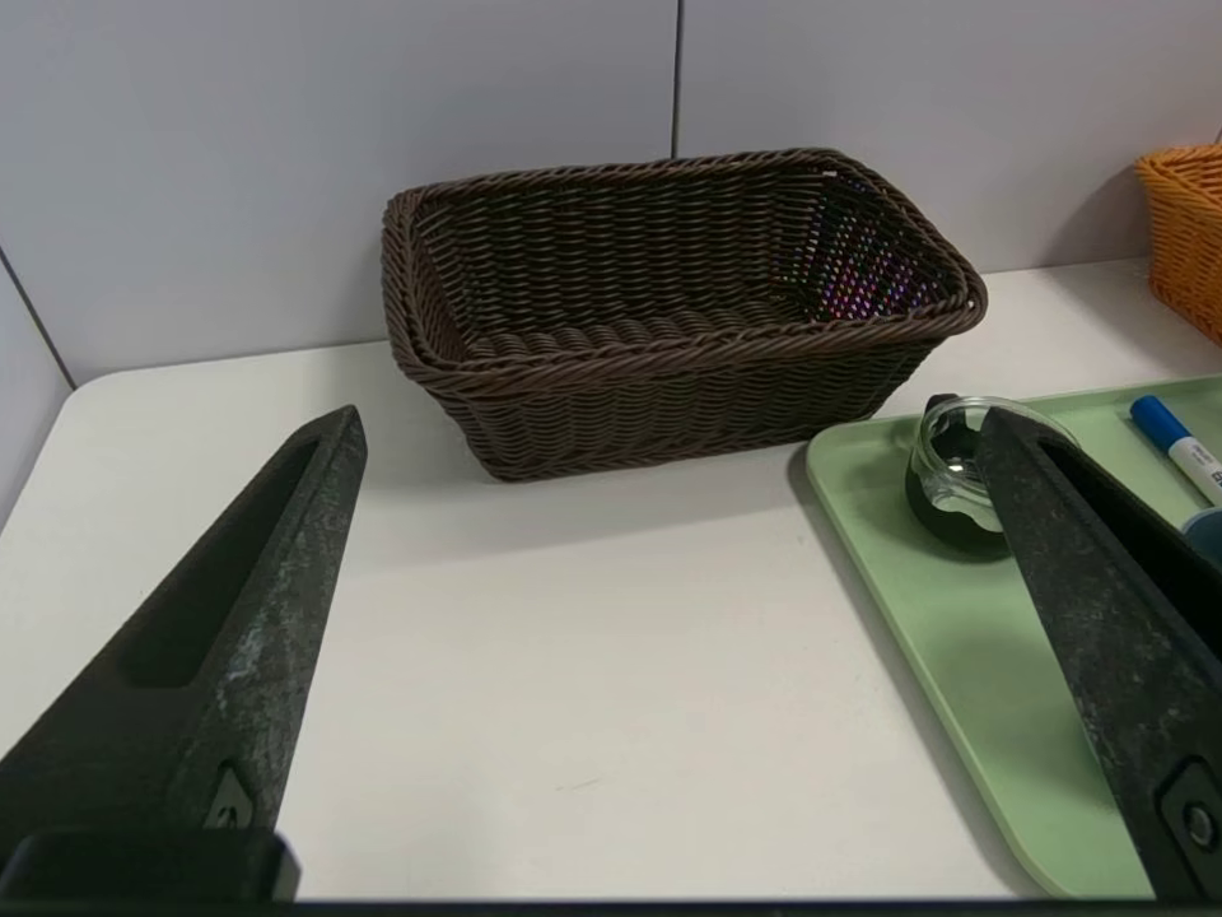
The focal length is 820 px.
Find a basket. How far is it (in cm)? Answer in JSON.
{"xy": [670, 310], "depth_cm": 55.8}
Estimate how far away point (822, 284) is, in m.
0.538
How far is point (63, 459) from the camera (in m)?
0.470
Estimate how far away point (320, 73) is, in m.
0.444
